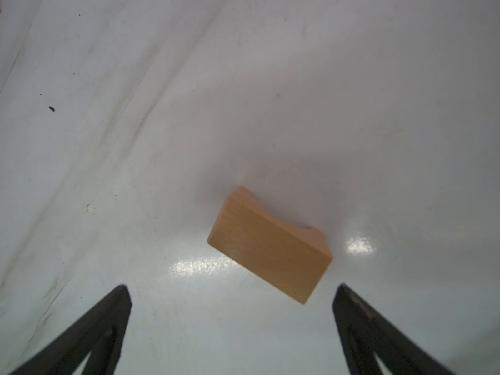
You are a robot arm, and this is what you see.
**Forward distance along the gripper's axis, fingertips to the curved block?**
19 mm

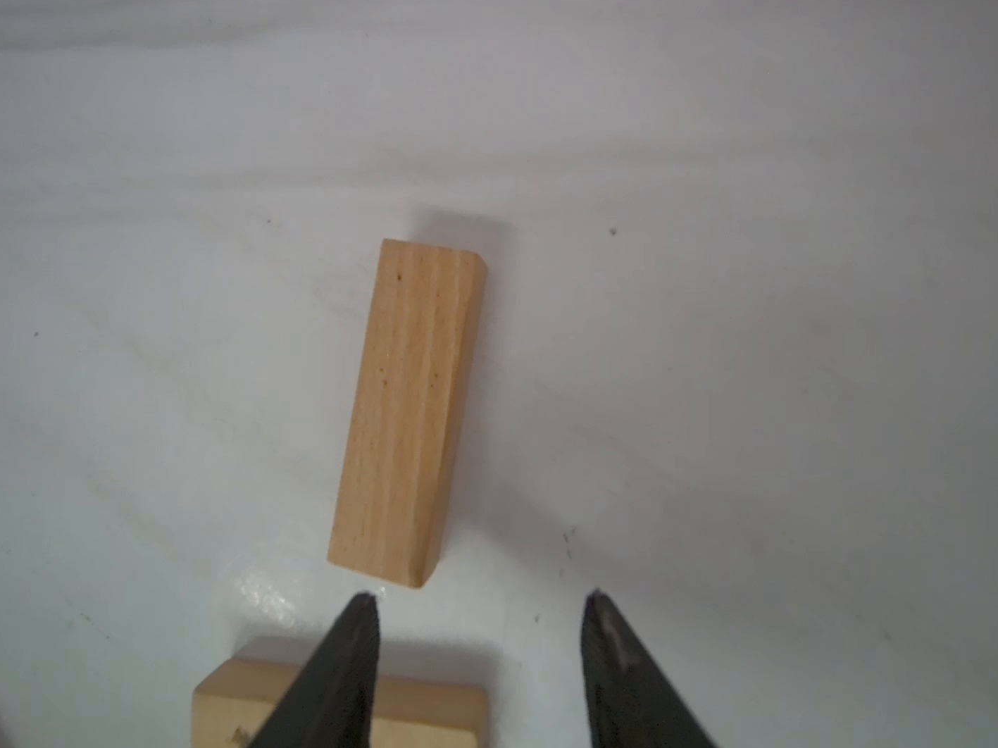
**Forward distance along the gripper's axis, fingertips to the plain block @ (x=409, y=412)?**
32 mm

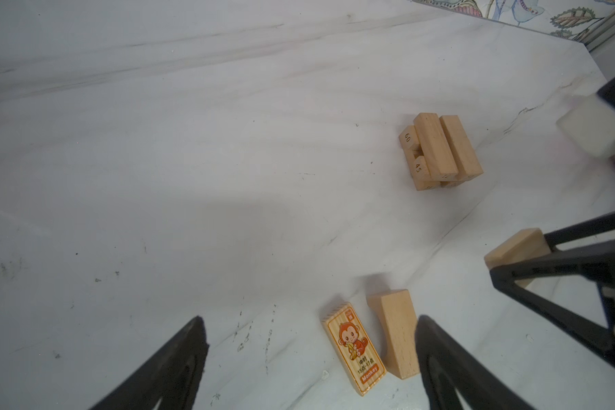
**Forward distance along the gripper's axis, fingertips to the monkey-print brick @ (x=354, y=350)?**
58 mm

